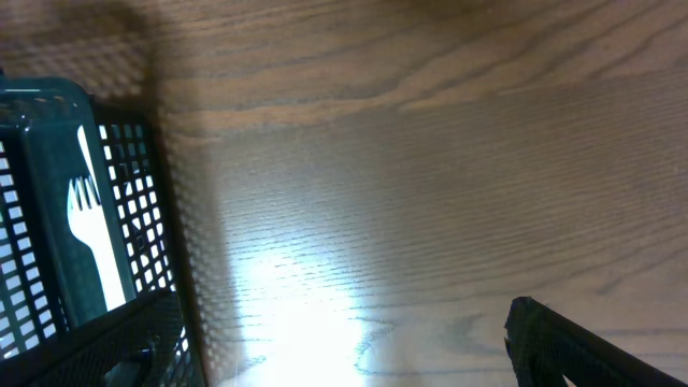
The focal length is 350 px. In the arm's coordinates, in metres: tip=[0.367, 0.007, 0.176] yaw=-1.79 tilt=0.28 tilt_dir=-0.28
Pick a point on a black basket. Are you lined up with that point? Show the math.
Black basket: at (51, 288)
Going straight down, the gripper lands at: (338, 200)
Error right in the picture ≈ -0.229 m
Error up in the picture ≈ -0.071 m
Picture right, in the arm's axes = (cos(yaw), sin(yaw)) = (cos(-1.79), sin(-1.79)) = (-0.217, -0.976)
Picture up, in the arm's axes = (-sin(yaw), cos(yaw)) = (0.976, -0.217)
Move = error right × picture right + error up × picture up = -0.229 × (-0.217, -0.976) + (-0.071) × (0.976, -0.217) = (-0.020, 0.239) m
Target = tip + move = (0.367, 0.007) + (-0.020, 0.239) = (0.347, 0.246) m
Length of the move = √((-0.020)² + 0.239²) = 0.240 m
Lined up (within 0.02 m)? 0.240 ≥ 0.02, so no
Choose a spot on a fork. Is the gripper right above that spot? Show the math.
Fork: at (84, 209)
Going straight down, the gripper lands at: (338, 200)
Error right in the picture ≈ -0.197 m
Error up in the picture ≈ -0.006 m
Picture right, in the arm's axes = (cos(yaw), sin(yaw)) = (cos(-1.79), sin(-1.79)) = (-0.217, -0.976)
Picture up, in the arm's axes = (-sin(yaw), cos(yaw)) = (0.976, -0.217)
Move = error right × picture right + error up × picture up = -0.197 × (-0.217, -0.976) + (-0.006) × (0.976, -0.217) = (0.037, 0.194) m
Target = tip + move = (0.367, 0.007) + (0.037, 0.194) = (0.404, 0.201) m
Length of the move = √(0.037² + 0.194²) = 0.197 m
Lined up (within 0.02 m)? 0.197 ≥ 0.02, so no
